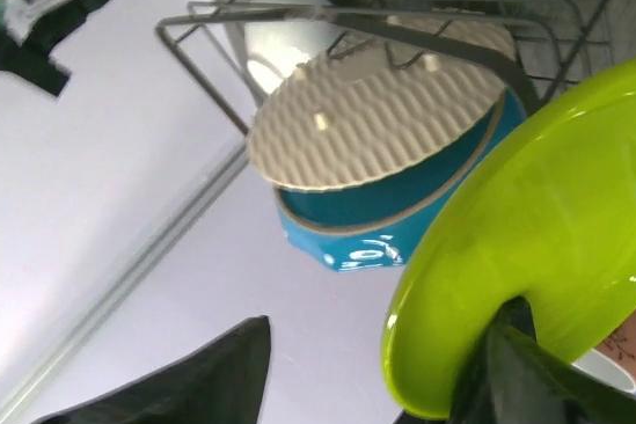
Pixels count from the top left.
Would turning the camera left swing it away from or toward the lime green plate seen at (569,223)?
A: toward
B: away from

B: away from

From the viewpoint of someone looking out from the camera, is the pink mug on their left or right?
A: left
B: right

B: right

